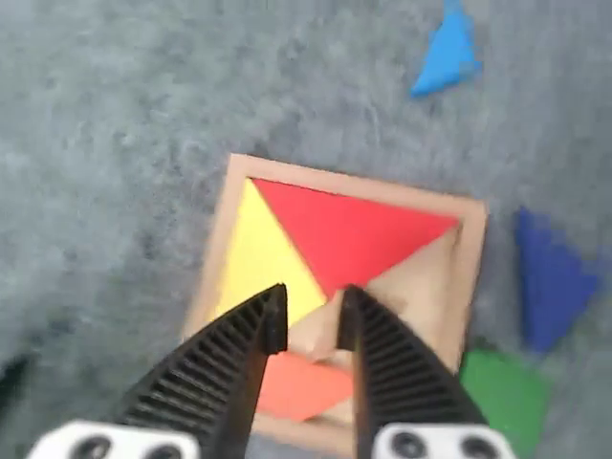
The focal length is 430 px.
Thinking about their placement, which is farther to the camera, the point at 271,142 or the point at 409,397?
the point at 271,142

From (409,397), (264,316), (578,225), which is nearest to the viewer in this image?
(409,397)

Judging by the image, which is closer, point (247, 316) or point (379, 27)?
point (247, 316)

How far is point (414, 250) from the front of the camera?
0.641 feet

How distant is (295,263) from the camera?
0.198m

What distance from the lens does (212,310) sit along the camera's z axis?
203mm

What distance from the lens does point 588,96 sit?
19.9cm

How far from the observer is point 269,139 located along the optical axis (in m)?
0.212

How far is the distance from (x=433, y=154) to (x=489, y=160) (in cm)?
2.5

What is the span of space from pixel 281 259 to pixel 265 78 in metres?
0.089

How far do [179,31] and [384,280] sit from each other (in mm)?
159

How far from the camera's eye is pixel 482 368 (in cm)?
19.1

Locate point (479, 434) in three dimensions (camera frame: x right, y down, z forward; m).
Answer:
(0.030, 0.036, 0.074)

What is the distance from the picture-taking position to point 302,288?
0.198m

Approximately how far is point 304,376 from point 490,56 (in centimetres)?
17.0

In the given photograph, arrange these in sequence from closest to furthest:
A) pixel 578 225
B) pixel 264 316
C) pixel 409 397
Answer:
1. pixel 409 397
2. pixel 264 316
3. pixel 578 225

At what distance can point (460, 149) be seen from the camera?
20.3 centimetres

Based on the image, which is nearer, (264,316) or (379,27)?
(264,316)

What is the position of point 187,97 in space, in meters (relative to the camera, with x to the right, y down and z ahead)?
(-0.057, -0.064, 0.217)

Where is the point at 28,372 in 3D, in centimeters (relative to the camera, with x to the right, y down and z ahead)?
(-13.8, 7.5, 22.0)

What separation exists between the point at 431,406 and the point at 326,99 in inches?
6.29

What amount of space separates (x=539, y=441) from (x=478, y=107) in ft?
0.505

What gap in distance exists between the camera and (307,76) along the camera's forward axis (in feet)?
0.694
